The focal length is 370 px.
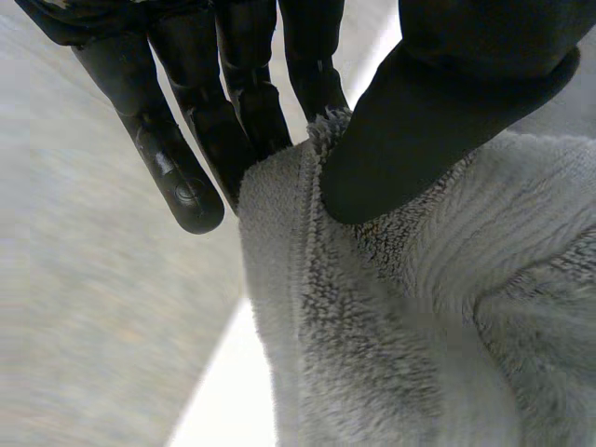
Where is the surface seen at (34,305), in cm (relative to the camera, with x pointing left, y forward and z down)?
(38.6, 52.9, 11.6)

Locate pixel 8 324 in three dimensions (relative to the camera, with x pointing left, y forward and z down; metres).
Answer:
(0.412, 0.514, 0.139)

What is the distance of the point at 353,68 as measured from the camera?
0.82 metres

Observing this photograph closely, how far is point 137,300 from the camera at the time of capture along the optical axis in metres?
0.59

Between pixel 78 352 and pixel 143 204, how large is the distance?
0.812 feet

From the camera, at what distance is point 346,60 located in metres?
0.81

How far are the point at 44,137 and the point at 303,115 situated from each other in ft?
1.49

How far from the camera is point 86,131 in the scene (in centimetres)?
56.9

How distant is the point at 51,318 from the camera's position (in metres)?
0.54

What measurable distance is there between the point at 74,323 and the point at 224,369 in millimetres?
238

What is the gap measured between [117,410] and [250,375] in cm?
24.8

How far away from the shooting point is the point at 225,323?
659 millimetres

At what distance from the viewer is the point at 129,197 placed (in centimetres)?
59.5

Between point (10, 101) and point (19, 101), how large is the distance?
0.01 m

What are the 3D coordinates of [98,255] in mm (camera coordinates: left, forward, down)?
(315, 570, 46)

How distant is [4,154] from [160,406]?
45.5 centimetres

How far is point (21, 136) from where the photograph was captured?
0.53 metres

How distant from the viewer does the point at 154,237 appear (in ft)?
2.00
